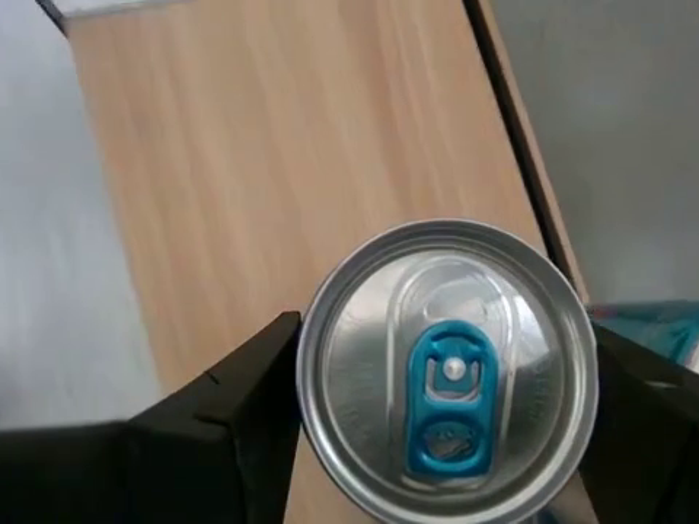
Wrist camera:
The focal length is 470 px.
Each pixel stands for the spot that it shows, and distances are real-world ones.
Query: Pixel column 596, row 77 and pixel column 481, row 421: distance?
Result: about 1.466 metres
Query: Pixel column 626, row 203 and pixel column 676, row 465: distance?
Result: about 1.377 metres
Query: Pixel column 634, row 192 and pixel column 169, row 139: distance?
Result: about 1.332 metres
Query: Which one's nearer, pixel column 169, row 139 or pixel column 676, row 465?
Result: pixel column 676, row 465
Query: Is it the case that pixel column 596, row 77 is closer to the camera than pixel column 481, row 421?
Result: no
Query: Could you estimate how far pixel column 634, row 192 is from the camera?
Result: about 1.234 metres
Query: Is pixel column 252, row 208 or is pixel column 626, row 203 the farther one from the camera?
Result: pixel column 626, row 203
